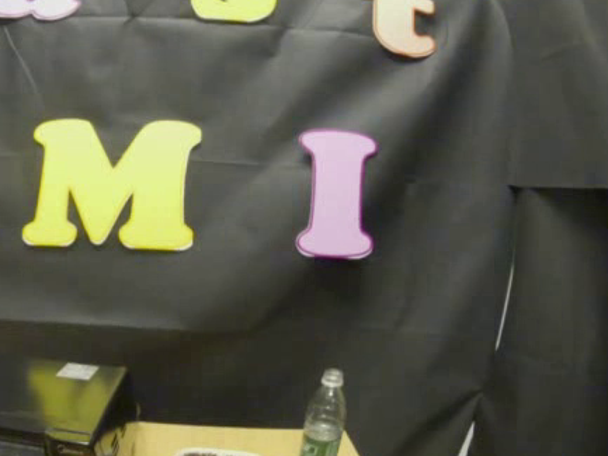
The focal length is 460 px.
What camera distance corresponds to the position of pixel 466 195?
1.007 metres

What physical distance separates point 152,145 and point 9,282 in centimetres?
43.7

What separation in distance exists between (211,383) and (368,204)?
0.538 m

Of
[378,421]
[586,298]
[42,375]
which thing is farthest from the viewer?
[378,421]

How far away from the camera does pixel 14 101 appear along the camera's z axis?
2.599 ft

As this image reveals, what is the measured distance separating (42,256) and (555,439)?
1140 mm

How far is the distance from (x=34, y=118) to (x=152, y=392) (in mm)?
709

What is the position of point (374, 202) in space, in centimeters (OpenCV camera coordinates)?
(15.0, -6.4, 95.5)

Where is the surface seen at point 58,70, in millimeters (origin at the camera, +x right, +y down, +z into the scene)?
(-509, -424, 823)

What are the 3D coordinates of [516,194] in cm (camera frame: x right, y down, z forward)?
(52.1, -11.7, 102.1)

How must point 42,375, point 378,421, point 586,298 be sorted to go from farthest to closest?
point 378,421 → point 586,298 → point 42,375

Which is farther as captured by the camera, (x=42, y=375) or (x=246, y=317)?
(x=246, y=317)

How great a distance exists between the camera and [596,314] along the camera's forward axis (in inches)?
29.00

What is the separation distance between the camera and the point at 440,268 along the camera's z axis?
97.6cm

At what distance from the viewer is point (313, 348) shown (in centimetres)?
90.2

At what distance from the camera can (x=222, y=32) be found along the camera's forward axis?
0.939 metres

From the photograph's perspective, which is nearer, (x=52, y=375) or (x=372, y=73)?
(x=52, y=375)

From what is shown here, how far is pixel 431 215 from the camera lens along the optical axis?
0.992 m

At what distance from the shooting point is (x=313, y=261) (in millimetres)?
915

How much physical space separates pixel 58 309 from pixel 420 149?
2.864ft

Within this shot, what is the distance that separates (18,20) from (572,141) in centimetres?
128.4

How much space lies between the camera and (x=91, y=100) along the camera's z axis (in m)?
0.845

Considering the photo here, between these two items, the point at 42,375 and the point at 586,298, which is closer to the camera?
the point at 42,375
